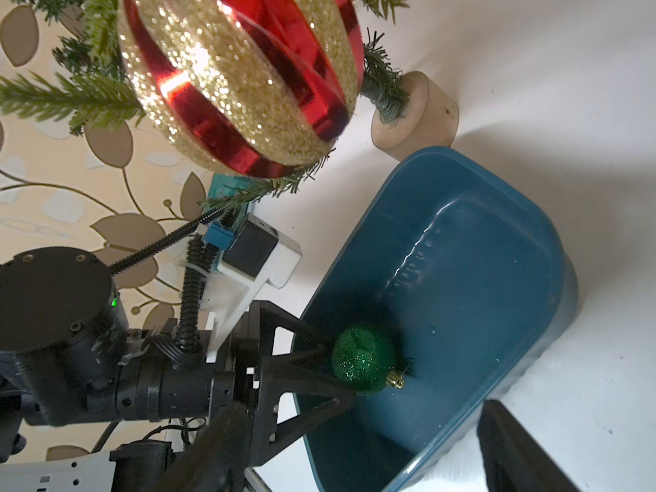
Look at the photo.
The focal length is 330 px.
With respect to the gripper tips, the lateral displacement of the glittery green ball at (365, 353) is 0.008m to the right.
The axial distance from the jaws to the glittery green ball at (365, 353) is 0.153m.
